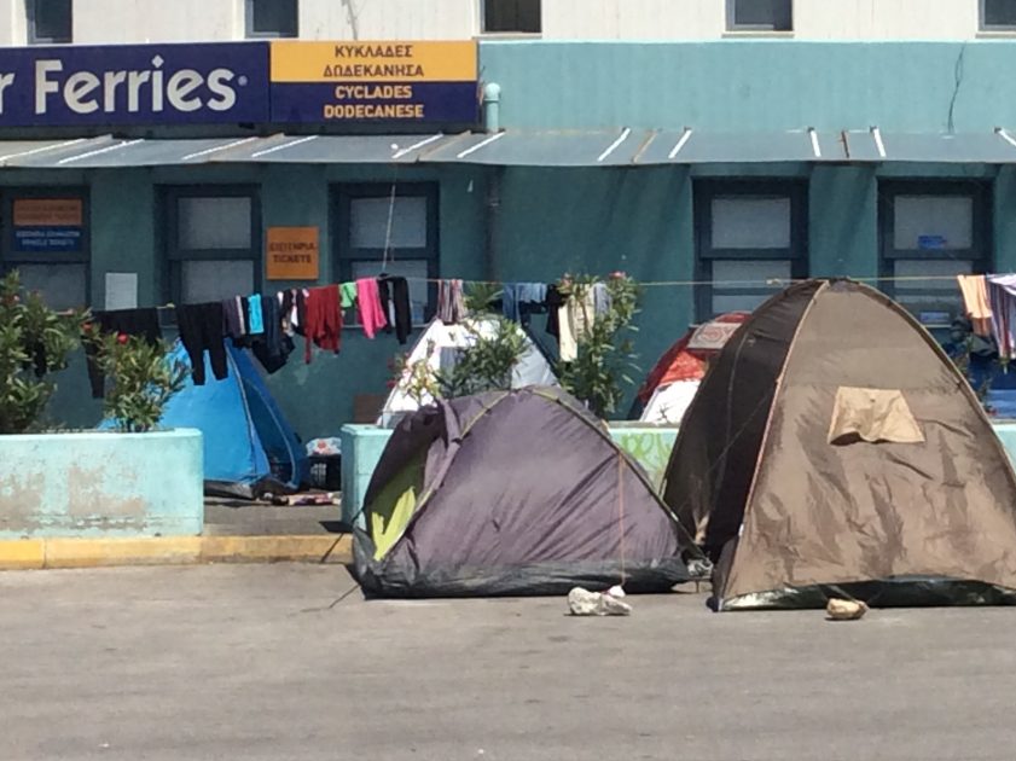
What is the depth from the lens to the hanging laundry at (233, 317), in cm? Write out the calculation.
Edges: (232, 297), (239, 338)
Physical span parallel to the image plane ≈ 36.0 cm
Span in the image = √((239 − 232)² + (338 − 297)²) = 42 px
Focal length ≈ 1850 px
Distance = focal length × physical span / span in the image = 1850 × 36.0 / 42 = 1585.7 cm
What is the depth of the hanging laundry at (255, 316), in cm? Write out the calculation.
Edges: (253, 294), (257, 335)
Physical span parallel to the image plane ≈ 35.8 cm
Span in the image = √((257 − 253)² + (335 − 294)²) = 41 px
Distance = focal length × physical span / span in the image = 1850 × 35.8 / 41 = 1615.4 cm
